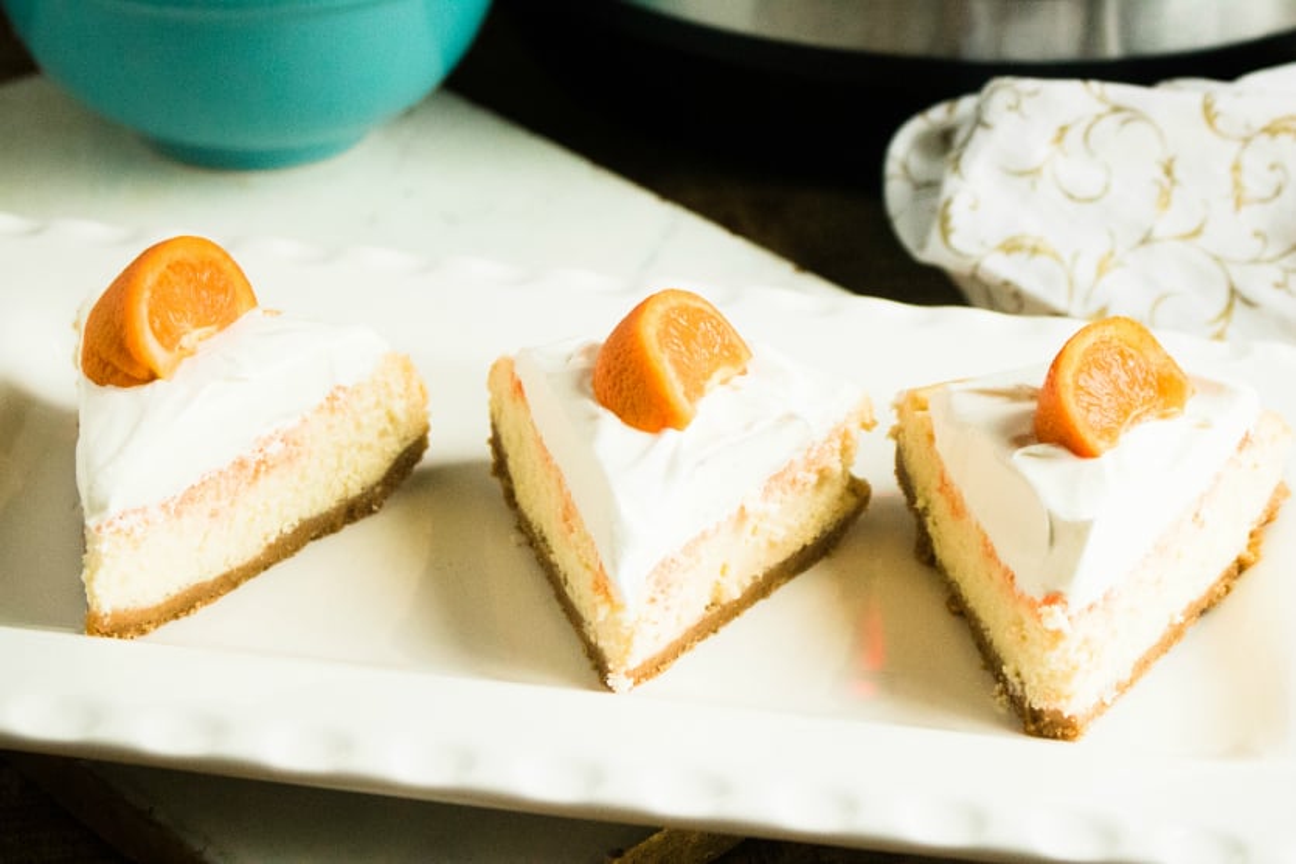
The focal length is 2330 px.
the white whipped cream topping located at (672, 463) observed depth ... 49 centimetres
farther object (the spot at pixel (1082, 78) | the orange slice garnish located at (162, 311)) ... the spot at pixel (1082, 78)
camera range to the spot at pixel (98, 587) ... 50 centimetres
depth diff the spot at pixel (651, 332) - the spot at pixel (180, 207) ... -18 centimetres
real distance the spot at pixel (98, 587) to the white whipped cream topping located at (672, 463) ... 13 centimetres
